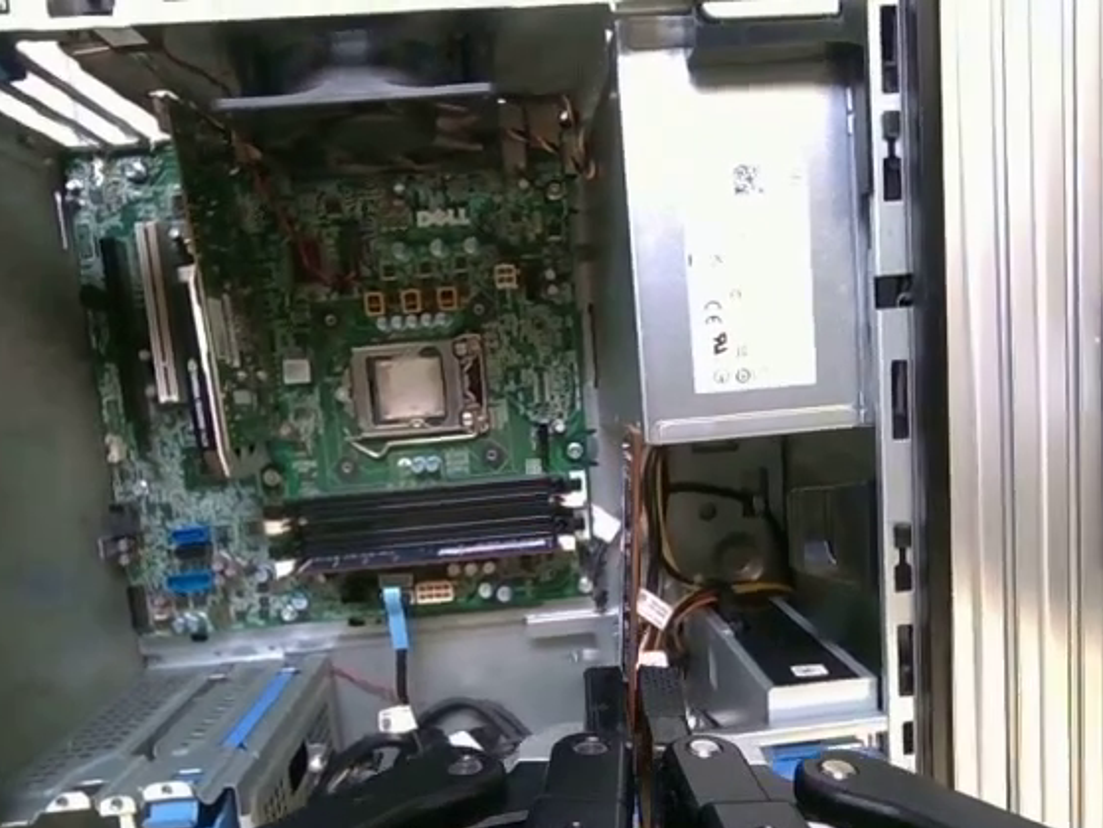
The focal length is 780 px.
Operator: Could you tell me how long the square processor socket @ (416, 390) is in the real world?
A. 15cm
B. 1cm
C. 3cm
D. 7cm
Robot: D
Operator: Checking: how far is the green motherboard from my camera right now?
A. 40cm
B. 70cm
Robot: A
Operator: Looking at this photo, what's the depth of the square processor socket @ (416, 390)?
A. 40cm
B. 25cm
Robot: A
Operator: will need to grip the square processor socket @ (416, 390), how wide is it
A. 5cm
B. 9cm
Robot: A
